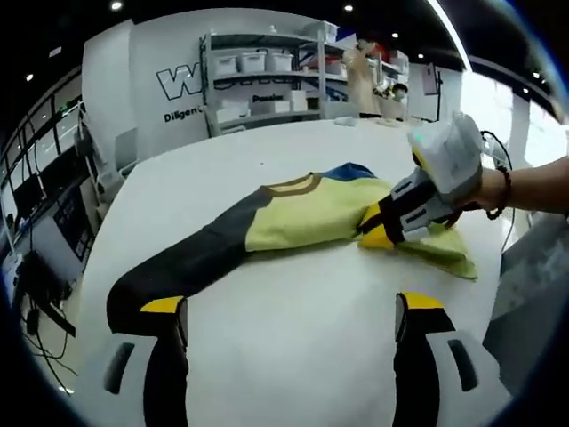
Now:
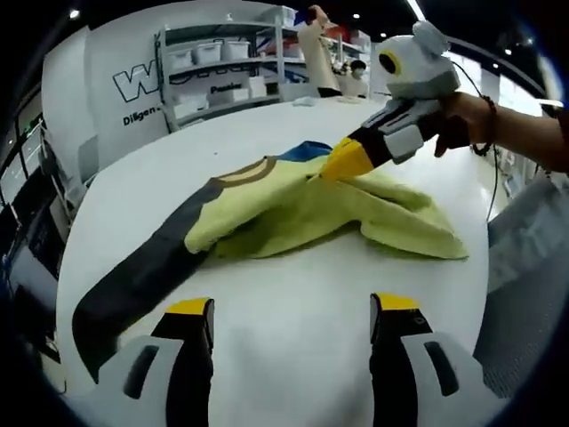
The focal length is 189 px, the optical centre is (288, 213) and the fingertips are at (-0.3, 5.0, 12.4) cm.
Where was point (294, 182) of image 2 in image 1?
[338, 200]
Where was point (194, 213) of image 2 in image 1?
[247, 216]
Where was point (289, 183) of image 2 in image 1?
[333, 200]
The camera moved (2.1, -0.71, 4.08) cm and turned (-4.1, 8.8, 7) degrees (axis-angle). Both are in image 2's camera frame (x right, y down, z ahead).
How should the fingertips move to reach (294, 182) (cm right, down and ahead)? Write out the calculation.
Same point in image 1: (338, 200)
Lens distortion: too large to triangulate
Depth: about 18.1 cm
Right of the camera = (x - centre x) * depth / focal length = (294 - 288) * 18.1 / 189 = 0.6 cm
Down from the camera = (y - centre y) * depth / focal length = (182 - 213) * 18.1 / 189 = -3.0 cm
Offset = (right, down, depth) - fingertips = (0.6, -3.0, 18.1) - (-0.3, 5.0, 12.4) = (0.9, -8.0, 5.7) cm
Is that point where the fingertips would close? no
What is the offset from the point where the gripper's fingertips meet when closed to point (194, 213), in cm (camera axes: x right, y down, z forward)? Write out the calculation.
Same point in image 1: (247, 216)
Lens distortion: too large to triangulate
Depth: about 24.8 cm
Right of the camera: about -13.6 cm
Down from the camera: about 0.0 cm
Offset = (right, down, depth) - fingertips = (-13.6, 0.0, 24.8) - (-0.3, 5.0, 12.4) = (-13.3, -5.0, 12.4) cm
Is that point where the fingertips would close? no
